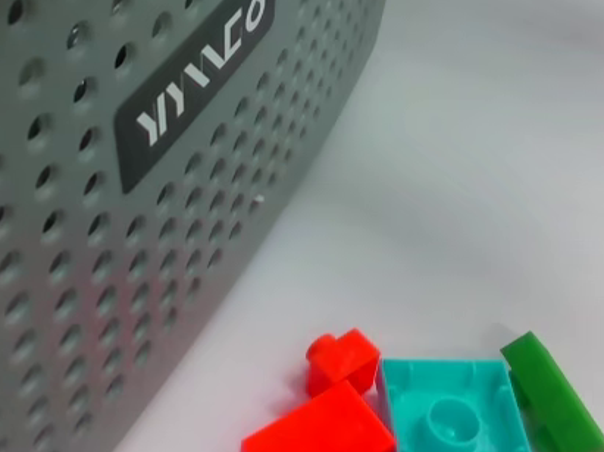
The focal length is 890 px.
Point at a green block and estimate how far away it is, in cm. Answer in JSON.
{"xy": [565, 432], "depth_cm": 20.9}
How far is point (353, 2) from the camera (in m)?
0.255
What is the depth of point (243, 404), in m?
0.229
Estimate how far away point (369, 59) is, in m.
0.332
